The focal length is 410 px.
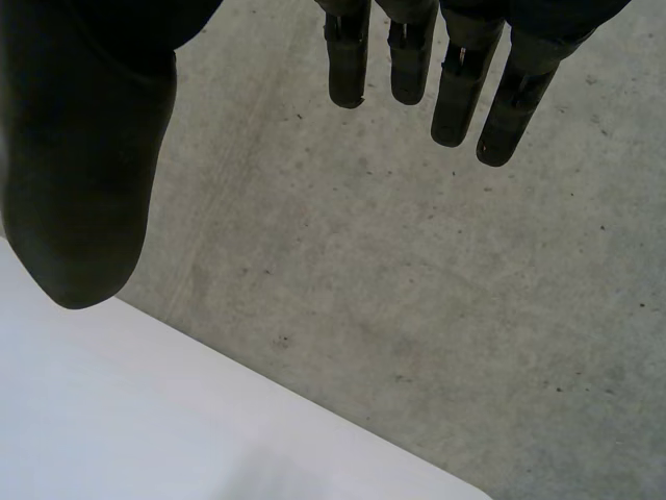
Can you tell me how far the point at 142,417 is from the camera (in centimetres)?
50.8

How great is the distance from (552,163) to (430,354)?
13.93 inches

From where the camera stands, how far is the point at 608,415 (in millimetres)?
640

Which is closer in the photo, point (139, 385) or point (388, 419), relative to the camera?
point (139, 385)

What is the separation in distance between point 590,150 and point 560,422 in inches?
16.87

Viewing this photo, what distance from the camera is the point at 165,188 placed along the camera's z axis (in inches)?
28.00

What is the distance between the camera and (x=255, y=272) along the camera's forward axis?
702mm

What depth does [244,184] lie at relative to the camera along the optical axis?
69.2cm

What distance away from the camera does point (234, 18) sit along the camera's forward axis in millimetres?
670

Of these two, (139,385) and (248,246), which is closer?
(139,385)

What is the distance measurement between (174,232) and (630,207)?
73.0cm

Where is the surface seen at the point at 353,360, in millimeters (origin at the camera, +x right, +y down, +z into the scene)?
(40, 192, 691)

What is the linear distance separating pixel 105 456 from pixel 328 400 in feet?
1.175

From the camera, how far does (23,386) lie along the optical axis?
0.463 meters

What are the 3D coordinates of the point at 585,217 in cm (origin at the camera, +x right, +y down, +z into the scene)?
(38.9, -4.5, 61.8)

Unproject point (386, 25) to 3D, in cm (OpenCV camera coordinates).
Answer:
(9.0, -34.8, 64.2)

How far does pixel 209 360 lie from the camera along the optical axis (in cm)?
68.1

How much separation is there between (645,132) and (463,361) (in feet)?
1.433

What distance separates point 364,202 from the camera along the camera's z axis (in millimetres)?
666

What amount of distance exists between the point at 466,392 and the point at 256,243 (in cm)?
42.6
